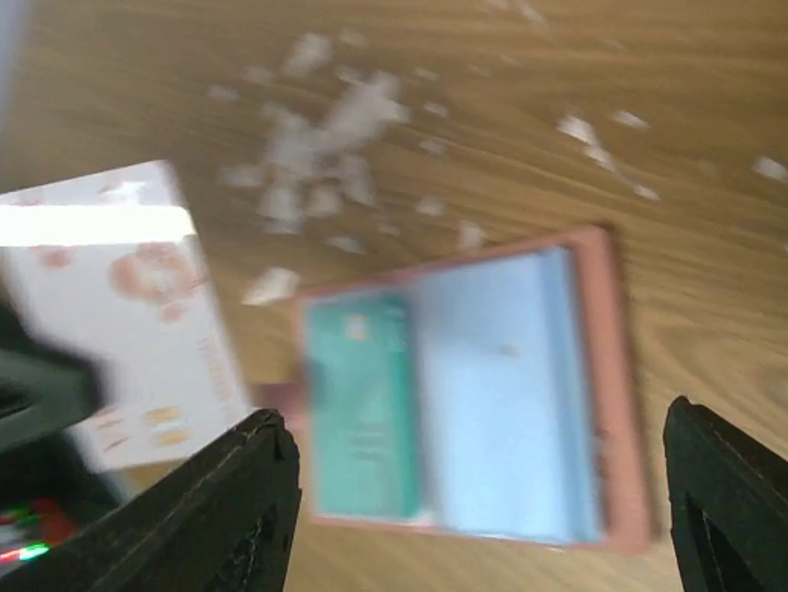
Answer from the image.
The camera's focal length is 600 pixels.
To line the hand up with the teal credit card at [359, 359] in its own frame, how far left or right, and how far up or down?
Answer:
It's 5.0 cm left and 8.4 cm down.
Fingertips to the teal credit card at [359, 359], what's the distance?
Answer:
16.1 cm in a straight line.
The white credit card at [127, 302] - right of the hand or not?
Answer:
nope
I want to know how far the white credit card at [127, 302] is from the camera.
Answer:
It's roughly 16.2 cm from the lens.
